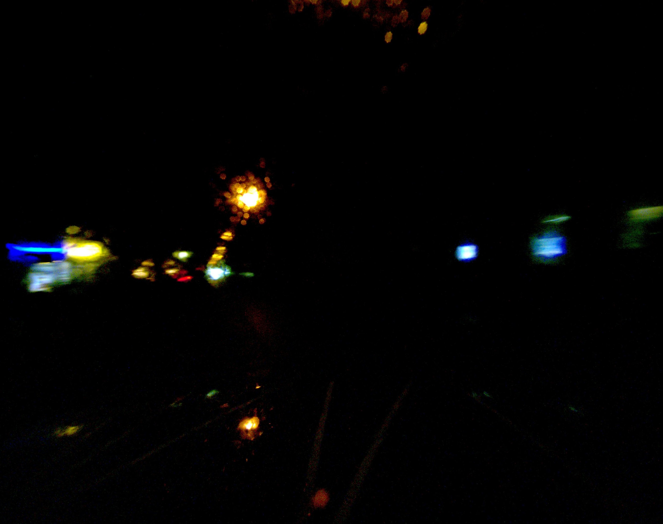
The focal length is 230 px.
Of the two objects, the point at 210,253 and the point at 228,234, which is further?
the point at 210,253

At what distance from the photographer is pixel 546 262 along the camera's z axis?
369 inches

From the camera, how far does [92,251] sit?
9868mm

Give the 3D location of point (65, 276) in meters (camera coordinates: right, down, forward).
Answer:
(-12.52, 0.56, 10.92)

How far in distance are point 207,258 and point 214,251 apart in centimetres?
775

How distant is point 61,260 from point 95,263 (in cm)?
103

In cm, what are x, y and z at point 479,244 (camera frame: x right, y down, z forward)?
(703, -97, 1114)

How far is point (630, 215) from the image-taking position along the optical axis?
24.4 ft

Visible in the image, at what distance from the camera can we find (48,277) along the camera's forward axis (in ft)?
30.7

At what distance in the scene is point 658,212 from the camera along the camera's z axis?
715 cm

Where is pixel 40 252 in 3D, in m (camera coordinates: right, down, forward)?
(-11.58, -0.49, 9.21)

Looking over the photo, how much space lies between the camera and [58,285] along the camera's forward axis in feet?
31.2

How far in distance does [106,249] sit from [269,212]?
1637 inches

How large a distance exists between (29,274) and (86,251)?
4.62m

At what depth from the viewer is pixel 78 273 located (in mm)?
9821

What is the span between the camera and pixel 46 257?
366 inches

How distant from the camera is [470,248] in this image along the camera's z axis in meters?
12.1

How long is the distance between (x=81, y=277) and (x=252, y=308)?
24.6 feet

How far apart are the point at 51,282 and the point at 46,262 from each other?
2.71 feet
